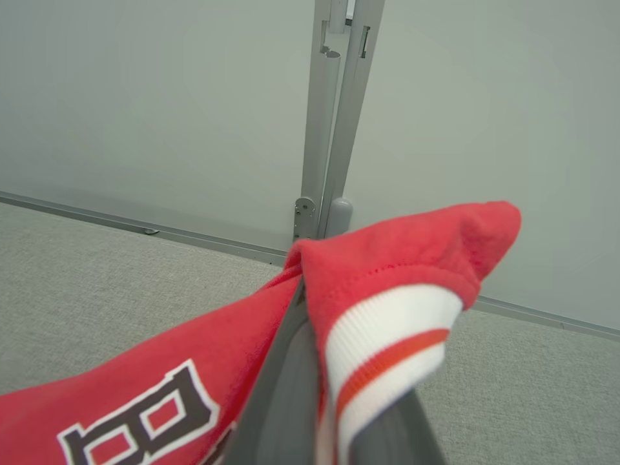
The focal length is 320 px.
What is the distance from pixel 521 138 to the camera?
42.6 cm

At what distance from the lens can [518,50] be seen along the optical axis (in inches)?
14.06

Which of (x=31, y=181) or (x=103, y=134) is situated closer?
(x=103, y=134)

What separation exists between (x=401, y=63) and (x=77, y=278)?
418 millimetres

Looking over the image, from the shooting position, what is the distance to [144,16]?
1.323ft

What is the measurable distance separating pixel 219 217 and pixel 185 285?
1.202 ft

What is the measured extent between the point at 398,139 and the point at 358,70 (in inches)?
4.43

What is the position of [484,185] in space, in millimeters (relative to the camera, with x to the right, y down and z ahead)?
(272, -73, 486)

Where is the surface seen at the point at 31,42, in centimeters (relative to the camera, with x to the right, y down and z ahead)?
(-40.4, -27.6, 45.1)

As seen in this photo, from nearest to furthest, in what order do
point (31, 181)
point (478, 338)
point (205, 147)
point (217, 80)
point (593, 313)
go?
point (478, 338)
point (217, 80)
point (205, 147)
point (593, 313)
point (31, 181)

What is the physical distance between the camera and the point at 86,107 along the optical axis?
51.3cm

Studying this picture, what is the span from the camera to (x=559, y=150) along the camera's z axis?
42.5 cm

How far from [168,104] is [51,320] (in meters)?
0.360

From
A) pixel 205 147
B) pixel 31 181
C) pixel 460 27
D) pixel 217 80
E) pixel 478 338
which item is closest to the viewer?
pixel 478 338

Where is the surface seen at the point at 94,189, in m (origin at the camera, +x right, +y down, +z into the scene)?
(-0.429, -0.086, 0.639)

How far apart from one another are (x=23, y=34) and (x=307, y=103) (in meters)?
0.421

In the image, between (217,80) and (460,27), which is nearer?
(460,27)

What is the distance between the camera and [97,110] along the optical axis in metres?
0.514

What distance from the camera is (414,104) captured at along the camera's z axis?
16.74 inches

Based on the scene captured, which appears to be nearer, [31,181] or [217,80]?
[217,80]

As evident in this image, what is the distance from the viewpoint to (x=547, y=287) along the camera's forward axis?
585mm

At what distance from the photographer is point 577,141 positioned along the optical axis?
1.350ft

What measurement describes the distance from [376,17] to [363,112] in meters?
0.115
